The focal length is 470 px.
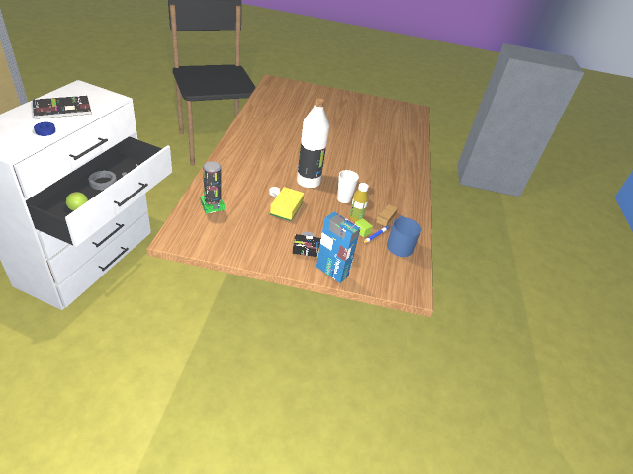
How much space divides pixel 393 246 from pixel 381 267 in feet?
0.272

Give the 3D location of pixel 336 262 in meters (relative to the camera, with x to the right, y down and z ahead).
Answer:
(0.056, 0.070, 1.304)

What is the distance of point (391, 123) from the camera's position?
6.921 ft

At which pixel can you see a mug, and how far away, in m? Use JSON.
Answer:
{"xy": [401, 241], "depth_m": 1.417}

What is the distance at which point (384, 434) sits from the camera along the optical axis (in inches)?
70.06

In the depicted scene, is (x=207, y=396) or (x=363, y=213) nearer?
(x=363, y=213)

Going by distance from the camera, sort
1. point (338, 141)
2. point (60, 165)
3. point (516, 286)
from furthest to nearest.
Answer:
point (516, 286) → point (338, 141) → point (60, 165)

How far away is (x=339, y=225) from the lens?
48.54 inches

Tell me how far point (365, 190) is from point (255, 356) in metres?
0.903

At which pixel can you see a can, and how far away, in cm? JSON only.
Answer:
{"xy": [212, 183], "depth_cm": 142.7}

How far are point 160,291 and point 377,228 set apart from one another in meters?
1.132

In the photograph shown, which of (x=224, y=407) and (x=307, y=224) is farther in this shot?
(x=224, y=407)

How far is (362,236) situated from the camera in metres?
1.501

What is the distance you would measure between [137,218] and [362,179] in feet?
3.809

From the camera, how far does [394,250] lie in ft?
4.759

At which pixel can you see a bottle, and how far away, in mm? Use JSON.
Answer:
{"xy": [359, 202], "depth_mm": 1502}

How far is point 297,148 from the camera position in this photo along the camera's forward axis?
185.2cm

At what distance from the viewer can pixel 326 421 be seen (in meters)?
1.789

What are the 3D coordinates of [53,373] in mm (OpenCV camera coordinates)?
(-1001, 522, 1792)

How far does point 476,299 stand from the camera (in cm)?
236.8
